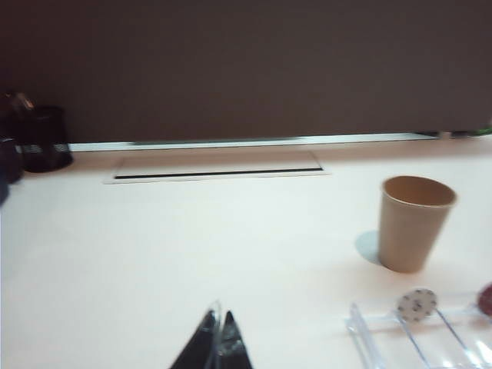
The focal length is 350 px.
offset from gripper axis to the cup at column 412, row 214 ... 167 millimetres to the right, 116 millimetres down
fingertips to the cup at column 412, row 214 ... 306 millimetres
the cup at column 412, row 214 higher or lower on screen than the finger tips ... higher
